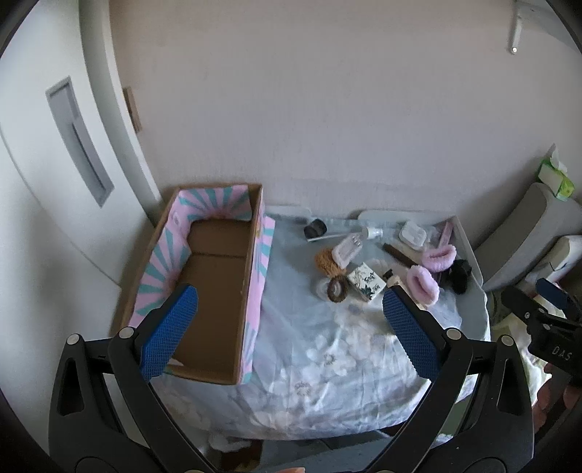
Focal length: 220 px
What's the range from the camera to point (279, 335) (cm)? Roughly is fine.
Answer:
About 32cm.
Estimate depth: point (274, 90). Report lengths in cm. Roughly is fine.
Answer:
About 26cm.
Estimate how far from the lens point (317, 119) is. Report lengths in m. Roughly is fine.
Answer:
About 0.30m.
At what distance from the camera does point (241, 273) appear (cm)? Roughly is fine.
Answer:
About 39cm.
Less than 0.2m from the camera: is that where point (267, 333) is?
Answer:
No.
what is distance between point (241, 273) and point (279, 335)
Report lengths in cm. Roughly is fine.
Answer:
About 13cm.
